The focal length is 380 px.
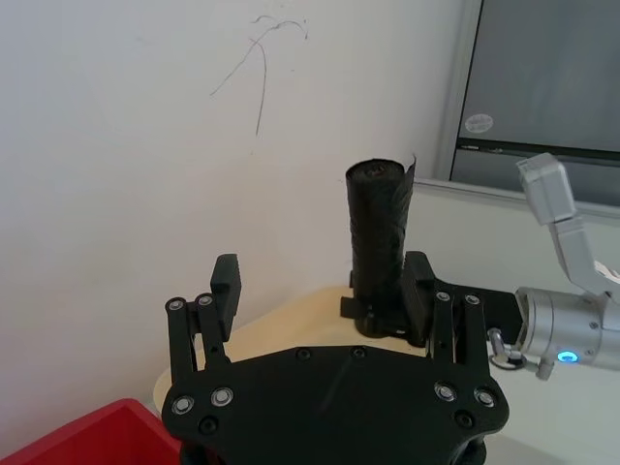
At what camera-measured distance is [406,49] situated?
2.302ft

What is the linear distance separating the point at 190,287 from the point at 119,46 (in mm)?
260

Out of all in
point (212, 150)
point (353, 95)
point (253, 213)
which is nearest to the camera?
point (212, 150)

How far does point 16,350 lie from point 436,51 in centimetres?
87.6

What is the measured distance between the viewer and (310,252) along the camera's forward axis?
644 mm

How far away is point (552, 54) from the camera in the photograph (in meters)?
0.864

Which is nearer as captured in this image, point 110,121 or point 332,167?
point 110,121

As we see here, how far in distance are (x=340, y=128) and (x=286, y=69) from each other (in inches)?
6.44

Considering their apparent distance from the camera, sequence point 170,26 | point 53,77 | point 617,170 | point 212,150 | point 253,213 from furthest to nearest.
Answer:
1. point 617,170
2. point 253,213
3. point 212,150
4. point 170,26
5. point 53,77

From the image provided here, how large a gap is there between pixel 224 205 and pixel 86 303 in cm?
18.0

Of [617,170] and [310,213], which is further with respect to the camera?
[617,170]

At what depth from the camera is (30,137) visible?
283 mm

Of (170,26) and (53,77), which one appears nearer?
(53,77)

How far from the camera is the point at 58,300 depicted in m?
0.332

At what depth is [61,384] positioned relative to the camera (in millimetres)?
348

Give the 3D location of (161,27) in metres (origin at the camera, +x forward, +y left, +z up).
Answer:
(0.331, 0.129, 0.181)

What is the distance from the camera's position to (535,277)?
2.531ft

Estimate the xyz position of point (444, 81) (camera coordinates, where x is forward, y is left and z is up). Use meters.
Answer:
(0.915, -0.326, 0.368)

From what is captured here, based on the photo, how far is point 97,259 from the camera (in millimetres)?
351

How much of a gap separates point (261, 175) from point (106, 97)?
20.8 centimetres

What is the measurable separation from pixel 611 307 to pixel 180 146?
40.5cm

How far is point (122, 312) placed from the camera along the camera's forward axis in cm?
38.6

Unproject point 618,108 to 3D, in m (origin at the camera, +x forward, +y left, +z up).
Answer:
(0.825, -0.676, 0.273)
